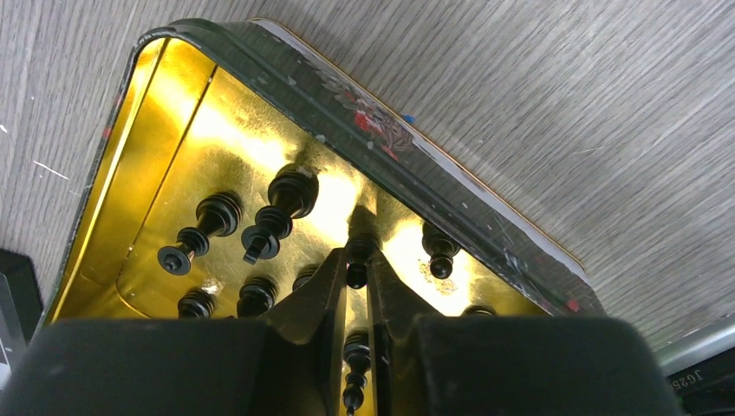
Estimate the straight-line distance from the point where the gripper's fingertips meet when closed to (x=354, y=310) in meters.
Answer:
0.042

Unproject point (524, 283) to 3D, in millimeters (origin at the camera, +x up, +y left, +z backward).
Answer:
(-19, -43, -99)

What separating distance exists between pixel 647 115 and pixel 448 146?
0.065 metres

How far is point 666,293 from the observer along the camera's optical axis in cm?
15.2

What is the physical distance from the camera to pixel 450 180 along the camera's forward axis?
0.388ft

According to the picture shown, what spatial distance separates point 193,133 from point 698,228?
195 millimetres

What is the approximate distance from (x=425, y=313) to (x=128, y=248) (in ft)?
0.528

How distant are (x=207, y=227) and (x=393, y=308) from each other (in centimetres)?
9.1

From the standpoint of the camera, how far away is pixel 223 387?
31 millimetres

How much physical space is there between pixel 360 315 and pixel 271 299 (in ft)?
0.142

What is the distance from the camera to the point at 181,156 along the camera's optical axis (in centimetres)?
15.4

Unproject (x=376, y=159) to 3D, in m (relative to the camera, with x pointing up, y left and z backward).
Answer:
(0.013, -0.003, -0.095)

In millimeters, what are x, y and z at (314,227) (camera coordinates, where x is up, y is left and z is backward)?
(-6, 21, -162)

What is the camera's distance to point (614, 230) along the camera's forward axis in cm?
14.3

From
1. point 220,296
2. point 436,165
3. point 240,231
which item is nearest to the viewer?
point 436,165

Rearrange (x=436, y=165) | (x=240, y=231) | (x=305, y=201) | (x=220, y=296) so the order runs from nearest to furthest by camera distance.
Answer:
(x=436, y=165) → (x=305, y=201) → (x=240, y=231) → (x=220, y=296)

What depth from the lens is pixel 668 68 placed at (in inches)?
4.55

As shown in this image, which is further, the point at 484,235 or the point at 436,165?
the point at 436,165

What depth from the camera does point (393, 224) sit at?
0.504 ft

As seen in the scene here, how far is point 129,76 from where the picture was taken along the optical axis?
87 mm

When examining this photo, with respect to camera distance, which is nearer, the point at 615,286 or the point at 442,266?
the point at 442,266

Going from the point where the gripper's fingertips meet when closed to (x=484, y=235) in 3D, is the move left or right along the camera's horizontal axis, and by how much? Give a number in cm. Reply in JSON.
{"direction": "right", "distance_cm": 3.6}

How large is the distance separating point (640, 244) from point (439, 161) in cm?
8.8

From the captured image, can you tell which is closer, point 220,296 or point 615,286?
point 615,286

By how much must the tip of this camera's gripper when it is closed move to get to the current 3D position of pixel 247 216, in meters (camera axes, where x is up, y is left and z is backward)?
(0.016, 0.047, -0.015)

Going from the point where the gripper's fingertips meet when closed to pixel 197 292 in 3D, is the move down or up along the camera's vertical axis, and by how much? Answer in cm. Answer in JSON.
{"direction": "down", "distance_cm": 2.3}

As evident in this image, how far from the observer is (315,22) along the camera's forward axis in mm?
126
